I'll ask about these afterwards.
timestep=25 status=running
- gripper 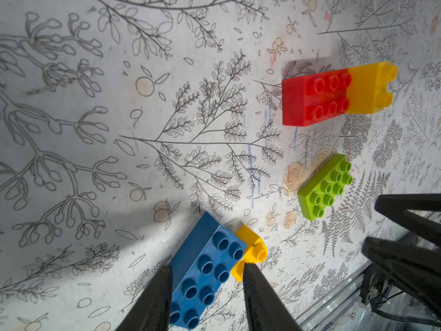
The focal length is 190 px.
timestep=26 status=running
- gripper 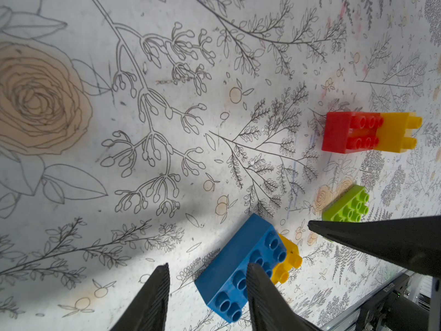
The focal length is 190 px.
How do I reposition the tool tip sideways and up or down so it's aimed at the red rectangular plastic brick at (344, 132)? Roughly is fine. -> Right 11 centimeters, up 4 centimeters
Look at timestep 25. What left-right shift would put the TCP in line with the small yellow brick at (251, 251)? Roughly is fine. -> Right 3 centimeters
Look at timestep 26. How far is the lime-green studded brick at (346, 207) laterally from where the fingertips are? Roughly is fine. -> Right 15 centimeters
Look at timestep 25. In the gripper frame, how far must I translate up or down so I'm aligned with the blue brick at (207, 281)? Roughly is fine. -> Down 3 centimeters
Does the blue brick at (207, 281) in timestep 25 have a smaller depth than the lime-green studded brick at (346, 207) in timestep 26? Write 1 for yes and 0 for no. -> 1
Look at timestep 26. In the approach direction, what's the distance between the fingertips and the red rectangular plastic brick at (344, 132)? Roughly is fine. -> 8 centimeters
